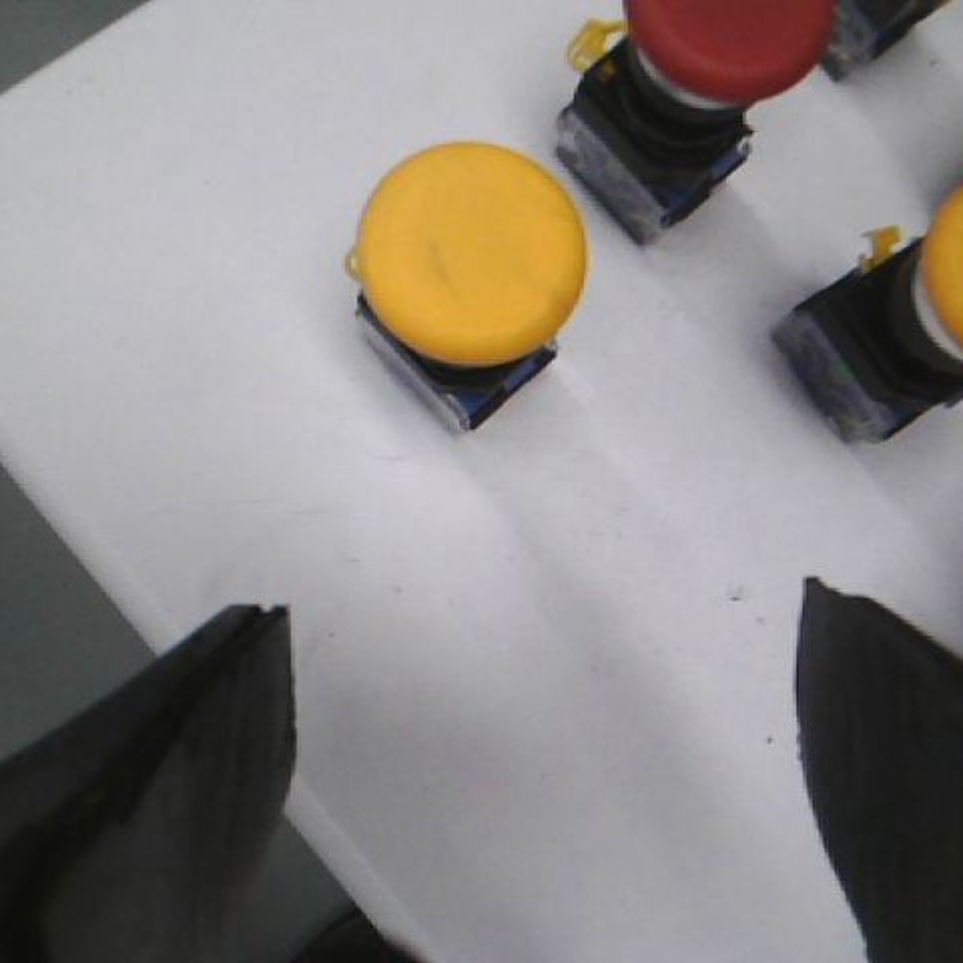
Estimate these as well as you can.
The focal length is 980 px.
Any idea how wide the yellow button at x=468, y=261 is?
0.037m
